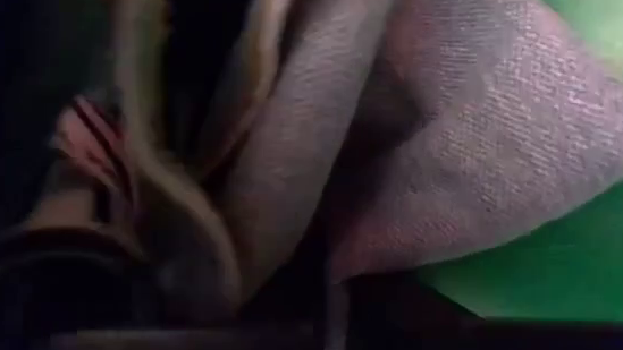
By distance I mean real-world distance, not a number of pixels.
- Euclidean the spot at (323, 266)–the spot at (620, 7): 8.1 centimetres
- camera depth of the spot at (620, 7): 7.8 centimetres
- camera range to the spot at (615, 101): 7.4 centimetres
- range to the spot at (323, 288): 6.9 centimetres
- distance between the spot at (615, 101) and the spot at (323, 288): 6.8 centimetres
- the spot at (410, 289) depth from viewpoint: 6.7 centimetres
